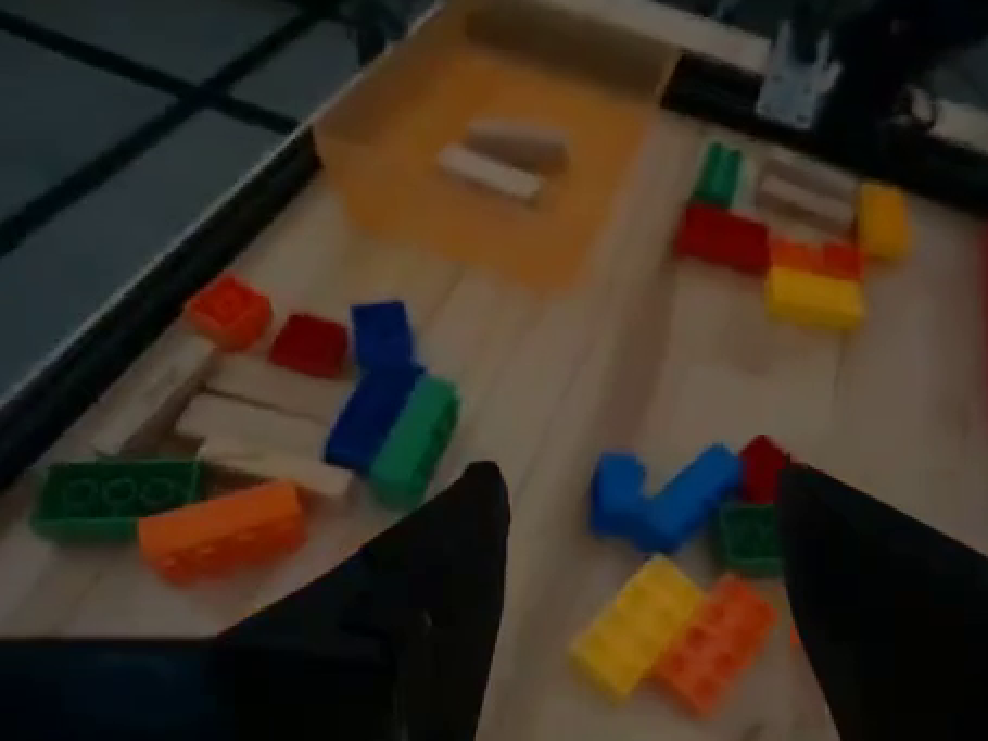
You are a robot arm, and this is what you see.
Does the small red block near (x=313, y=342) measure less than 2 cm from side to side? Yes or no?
no
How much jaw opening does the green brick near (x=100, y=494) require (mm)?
approx. 36 mm
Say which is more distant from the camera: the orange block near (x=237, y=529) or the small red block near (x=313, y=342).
the small red block
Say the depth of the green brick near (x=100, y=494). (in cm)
approx. 32 cm
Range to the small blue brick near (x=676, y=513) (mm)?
approx. 350 mm
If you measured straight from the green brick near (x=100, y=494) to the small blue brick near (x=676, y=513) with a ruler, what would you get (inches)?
approx. 11 in
